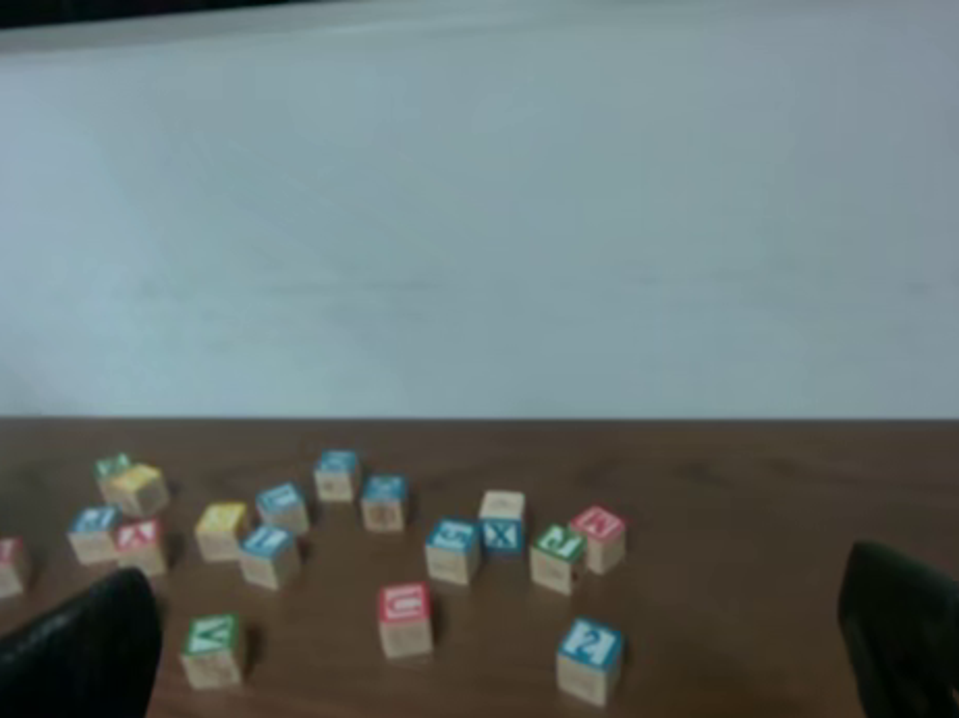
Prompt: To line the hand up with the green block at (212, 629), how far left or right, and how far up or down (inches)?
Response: 7 to the left and 10 down

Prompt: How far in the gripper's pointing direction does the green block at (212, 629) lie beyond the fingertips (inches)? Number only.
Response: 9

